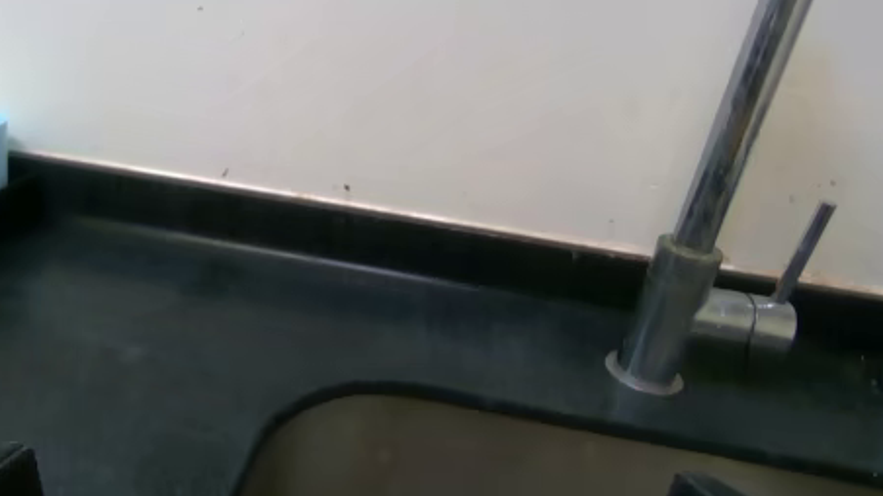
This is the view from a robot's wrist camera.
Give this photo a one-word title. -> Sink
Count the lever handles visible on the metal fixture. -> Just one
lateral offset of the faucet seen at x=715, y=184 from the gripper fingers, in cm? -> Right by 20.7 cm
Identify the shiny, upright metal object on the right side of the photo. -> It is a faucet.
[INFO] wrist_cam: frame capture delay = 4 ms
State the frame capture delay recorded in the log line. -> The frame capture delay is 4 ms.
